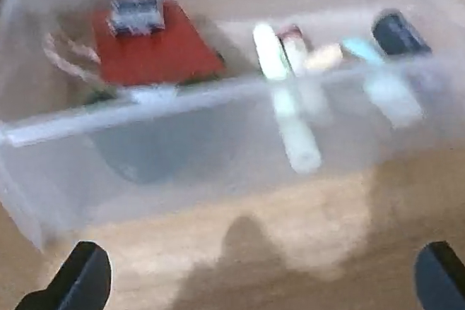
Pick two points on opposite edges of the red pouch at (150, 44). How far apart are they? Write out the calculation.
Actual span ≈ 5.3 cm
Endpoints: (97, 53), (201, 37)
Span in the image = √((201 - 97)² + (53 - 37)²) = 105 px
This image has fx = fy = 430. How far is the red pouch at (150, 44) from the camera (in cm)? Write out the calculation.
Distance = focal length × actual span / span in the image = 430 × 5.3 / 105 = 21.7 cm
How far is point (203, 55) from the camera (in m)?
0.199
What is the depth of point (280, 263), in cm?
18.5
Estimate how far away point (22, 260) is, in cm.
17.2
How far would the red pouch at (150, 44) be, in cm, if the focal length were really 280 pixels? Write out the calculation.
Distance = focal length × actual span / span in the image = 280 × 5.3 / 105 = 14.1 cm
